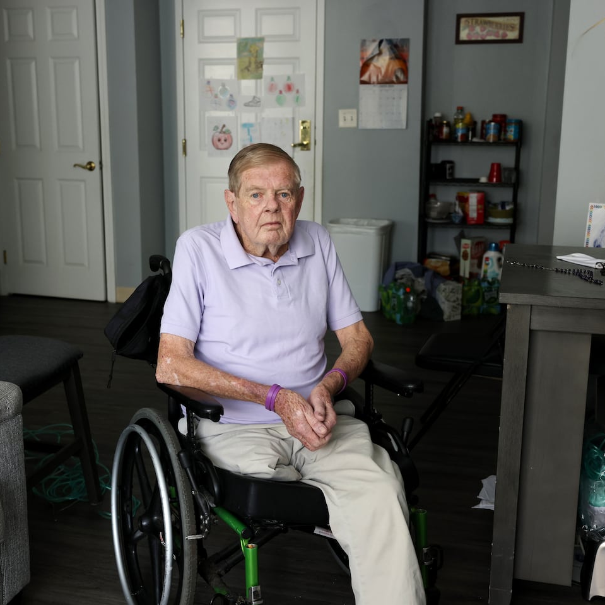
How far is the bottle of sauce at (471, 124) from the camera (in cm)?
553.1
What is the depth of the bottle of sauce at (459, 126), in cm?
554.3
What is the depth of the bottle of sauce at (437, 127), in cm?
554.7
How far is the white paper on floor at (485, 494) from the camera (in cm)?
291.2
